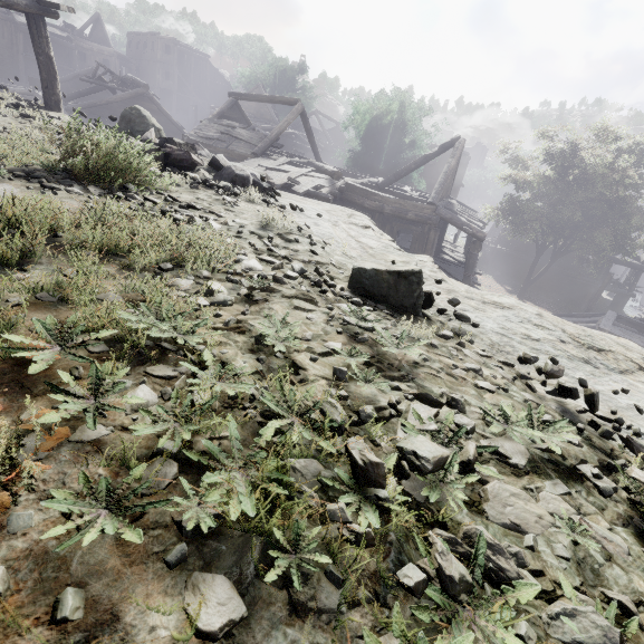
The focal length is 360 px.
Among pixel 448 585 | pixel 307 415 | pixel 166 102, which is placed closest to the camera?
pixel 448 585

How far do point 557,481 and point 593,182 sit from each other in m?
29.6

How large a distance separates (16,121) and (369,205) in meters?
12.8

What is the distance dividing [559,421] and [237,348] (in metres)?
1.72

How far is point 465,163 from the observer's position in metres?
35.9

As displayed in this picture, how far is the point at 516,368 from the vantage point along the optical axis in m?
2.91

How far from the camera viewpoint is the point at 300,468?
1.25 m

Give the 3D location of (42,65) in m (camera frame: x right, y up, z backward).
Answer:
(-7.43, 6.84, -9.53)

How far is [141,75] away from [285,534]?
6242 centimetres

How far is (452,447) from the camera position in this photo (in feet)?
5.09

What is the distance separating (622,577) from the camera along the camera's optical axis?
1214mm

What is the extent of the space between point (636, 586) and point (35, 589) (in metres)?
1.78

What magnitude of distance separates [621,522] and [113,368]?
2146mm

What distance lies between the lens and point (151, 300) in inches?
81.6

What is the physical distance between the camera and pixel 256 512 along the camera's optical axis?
3.33ft

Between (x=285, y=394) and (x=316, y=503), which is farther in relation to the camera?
(x=285, y=394)

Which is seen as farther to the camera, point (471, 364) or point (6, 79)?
point (6, 79)

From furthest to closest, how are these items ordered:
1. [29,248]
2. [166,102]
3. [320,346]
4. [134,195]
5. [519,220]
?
[166,102]
[519,220]
[134,195]
[29,248]
[320,346]

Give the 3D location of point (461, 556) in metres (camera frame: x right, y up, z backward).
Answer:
(0.44, -0.74, -1.13)

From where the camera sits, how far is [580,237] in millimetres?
25104

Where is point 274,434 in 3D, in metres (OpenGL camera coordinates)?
(-0.19, -0.44, -1.39)

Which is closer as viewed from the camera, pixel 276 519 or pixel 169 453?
pixel 276 519

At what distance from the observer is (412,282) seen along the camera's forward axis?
309cm
